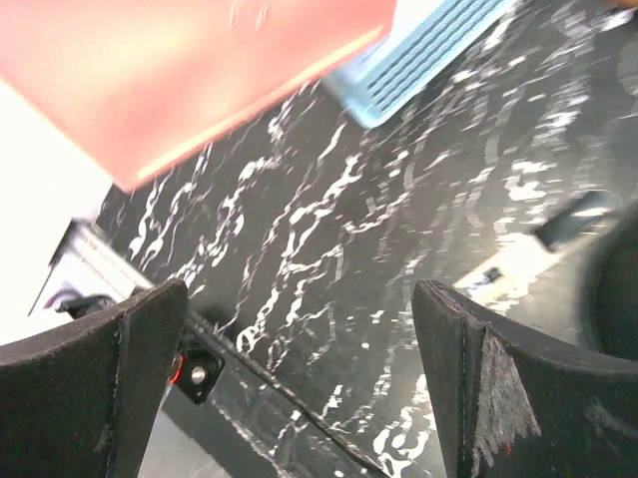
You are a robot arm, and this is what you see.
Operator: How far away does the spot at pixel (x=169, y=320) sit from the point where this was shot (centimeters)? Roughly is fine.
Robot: 13 centimeters
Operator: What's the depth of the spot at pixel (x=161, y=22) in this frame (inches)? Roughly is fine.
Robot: 9 inches
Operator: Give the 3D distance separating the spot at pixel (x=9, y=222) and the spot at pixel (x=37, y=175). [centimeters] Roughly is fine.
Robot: 8 centimeters
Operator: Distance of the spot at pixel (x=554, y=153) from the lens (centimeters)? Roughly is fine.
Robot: 38 centimeters
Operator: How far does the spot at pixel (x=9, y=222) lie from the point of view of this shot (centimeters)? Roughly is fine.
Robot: 60 centimeters
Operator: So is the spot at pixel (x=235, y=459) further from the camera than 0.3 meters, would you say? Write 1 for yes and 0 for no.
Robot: 1
